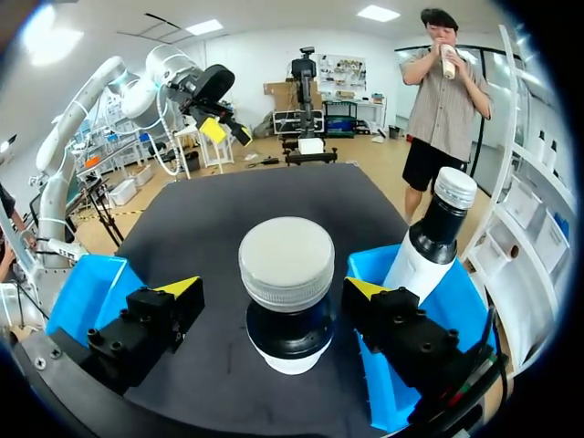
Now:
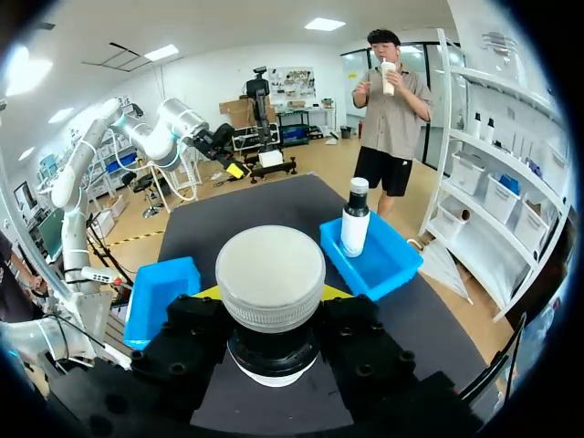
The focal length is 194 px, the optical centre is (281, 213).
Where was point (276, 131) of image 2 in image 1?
[321, 120]
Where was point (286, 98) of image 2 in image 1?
[335, 87]
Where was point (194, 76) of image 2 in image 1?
[239, 53]
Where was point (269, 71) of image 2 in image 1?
[319, 56]
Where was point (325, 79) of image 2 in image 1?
[377, 74]
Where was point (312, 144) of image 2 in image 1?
[357, 139]
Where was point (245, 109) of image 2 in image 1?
[289, 92]
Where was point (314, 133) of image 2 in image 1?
[361, 128]
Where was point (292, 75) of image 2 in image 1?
[343, 64]
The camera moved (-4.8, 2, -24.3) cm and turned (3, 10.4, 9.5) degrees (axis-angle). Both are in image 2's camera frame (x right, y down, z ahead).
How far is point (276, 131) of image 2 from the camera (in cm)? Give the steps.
In image 1: (321, 120)
Lens distortion: too large to triangulate
Depth by eye: about 368.2 cm
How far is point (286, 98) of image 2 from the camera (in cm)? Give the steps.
In image 1: (335, 87)
Lens distortion: too large to triangulate
Depth by eye: about 397.6 cm
